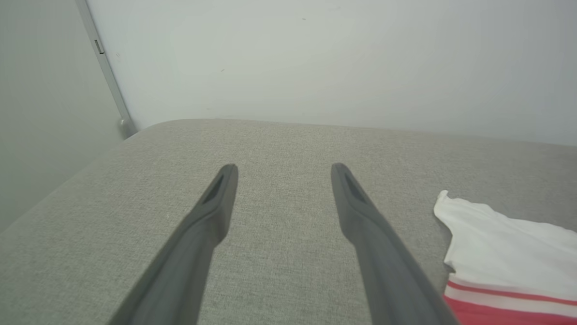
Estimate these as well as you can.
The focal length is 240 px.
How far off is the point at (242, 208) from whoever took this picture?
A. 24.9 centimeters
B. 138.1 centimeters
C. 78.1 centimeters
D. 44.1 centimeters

A

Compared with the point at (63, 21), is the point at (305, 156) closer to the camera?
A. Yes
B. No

A

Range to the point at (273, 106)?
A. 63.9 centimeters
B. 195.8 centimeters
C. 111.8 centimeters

A

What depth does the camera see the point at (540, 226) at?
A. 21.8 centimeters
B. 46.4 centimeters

A

